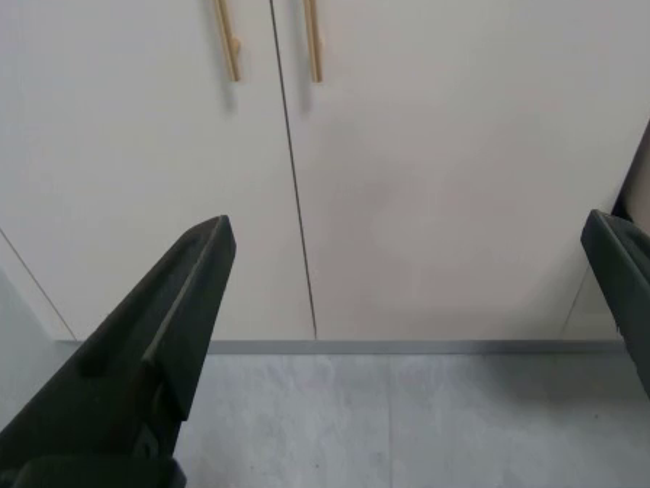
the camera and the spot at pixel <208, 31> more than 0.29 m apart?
Yes.
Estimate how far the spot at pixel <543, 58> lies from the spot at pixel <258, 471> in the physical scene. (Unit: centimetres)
They're about 69.4 cm apart.
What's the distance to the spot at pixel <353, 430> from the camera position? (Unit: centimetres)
Maybe 79.6 cm.
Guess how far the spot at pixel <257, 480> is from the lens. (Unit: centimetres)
The spot at pixel <257, 480> sits about 74.1 cm away.
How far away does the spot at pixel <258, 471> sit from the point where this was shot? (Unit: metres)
0.752 m, roughly.
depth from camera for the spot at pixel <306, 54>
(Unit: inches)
I'd estimate 18.5 in.
